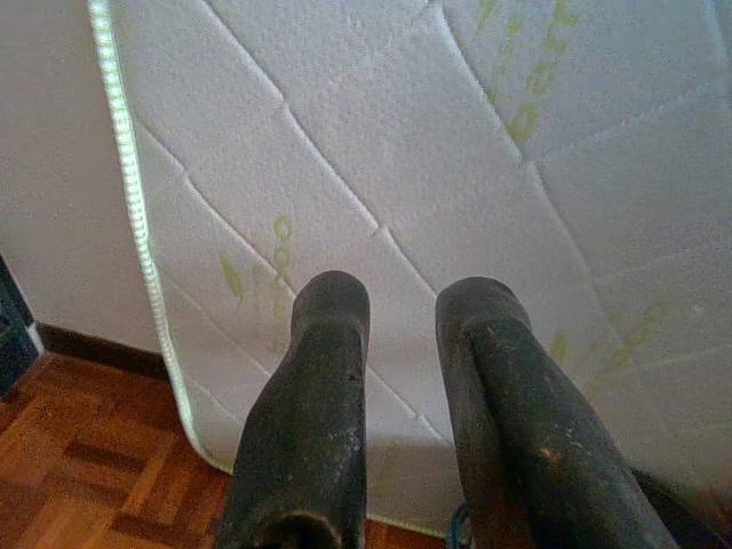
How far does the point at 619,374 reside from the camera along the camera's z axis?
39.0 centimetres

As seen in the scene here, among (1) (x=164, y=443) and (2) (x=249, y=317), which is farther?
(1) (x=164, y=443)

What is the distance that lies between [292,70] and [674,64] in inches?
8.16

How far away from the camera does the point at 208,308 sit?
0.43 m

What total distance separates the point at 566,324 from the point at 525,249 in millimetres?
81

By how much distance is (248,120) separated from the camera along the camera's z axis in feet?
0.99

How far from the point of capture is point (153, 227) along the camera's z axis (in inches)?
14.93

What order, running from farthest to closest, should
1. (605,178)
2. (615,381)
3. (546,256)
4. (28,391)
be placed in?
(28,391) > (615,381) > (546,256) > (605,178)

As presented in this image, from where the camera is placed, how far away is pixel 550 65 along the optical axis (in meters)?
0.25

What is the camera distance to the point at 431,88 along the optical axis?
0.878 feet

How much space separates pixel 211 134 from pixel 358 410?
29.5cm

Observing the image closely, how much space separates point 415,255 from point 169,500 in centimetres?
57.3

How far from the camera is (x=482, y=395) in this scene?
2.63 inches

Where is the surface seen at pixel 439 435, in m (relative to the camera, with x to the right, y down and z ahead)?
(0.076, 0.168, 0.497)

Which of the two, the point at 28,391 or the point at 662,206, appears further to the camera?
the point at 28,391

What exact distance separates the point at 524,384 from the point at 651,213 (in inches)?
11.13

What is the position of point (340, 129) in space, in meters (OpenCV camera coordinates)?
(-0.018, -0.094, 0.295)

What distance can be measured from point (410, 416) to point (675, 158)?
0.34 meters

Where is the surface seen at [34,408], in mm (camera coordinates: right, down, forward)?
(-539, 210, 750)

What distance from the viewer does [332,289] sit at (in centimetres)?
9.4

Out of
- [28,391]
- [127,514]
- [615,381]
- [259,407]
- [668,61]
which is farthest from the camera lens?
[28,391]

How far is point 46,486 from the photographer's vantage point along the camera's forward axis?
0.67 metres

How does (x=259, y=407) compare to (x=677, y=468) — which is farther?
(x=677, y=468)
